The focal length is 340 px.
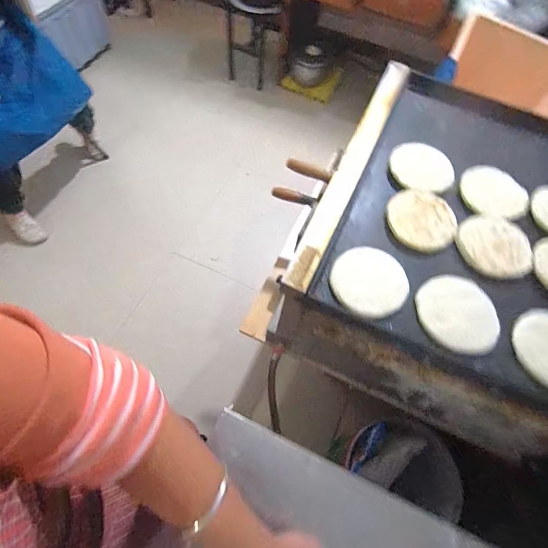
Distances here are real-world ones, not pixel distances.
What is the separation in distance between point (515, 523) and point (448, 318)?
0.421 metres

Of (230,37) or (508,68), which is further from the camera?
(230,37)

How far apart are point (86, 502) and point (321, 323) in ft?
1.309

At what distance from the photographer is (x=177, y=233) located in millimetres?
1600

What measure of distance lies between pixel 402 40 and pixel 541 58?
28.07 inches

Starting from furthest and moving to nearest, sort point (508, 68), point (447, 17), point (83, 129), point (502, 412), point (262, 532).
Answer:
1. point (83, 129)
2. point (447, 17)
3. point (508, 68)
4. point (502, 412)
5. point (262, 532)

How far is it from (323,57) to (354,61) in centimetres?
16.7

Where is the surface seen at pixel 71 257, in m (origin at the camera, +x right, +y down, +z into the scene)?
(-0.881, -0.074, 1.477)

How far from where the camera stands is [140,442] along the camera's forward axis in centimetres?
25.5

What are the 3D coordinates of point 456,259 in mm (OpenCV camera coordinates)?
(327, -27, 608)

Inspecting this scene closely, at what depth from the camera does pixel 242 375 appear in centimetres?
125.7

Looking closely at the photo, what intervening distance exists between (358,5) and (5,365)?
1.955 meters

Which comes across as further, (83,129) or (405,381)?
(83,129)

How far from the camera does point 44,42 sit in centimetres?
113.4

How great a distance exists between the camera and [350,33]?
170.7 cm

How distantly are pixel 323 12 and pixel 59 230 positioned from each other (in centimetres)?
161.0

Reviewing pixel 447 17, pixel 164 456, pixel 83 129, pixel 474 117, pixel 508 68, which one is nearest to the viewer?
pixel 164 456

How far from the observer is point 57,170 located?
163.1cm

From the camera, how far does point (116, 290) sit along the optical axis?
1.454 metres

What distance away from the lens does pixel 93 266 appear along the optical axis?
1.484m

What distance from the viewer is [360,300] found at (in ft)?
1.816

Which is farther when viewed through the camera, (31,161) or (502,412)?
(31,161)

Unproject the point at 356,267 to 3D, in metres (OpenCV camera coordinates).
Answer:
(0.141, -0.012, 0.577)
